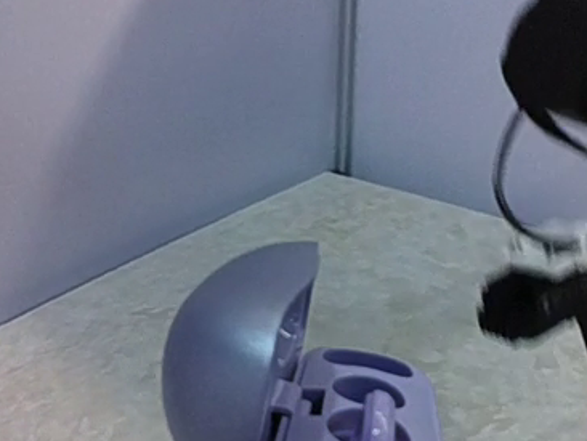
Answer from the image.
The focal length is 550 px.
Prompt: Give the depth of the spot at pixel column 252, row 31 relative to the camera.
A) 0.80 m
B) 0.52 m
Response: A

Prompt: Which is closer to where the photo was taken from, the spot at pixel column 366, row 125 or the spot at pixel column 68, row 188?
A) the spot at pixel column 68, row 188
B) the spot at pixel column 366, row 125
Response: A

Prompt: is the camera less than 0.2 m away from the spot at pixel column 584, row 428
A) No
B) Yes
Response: A

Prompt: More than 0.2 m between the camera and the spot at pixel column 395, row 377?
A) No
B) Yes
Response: A

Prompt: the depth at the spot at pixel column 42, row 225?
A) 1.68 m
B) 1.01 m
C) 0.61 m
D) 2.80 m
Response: C

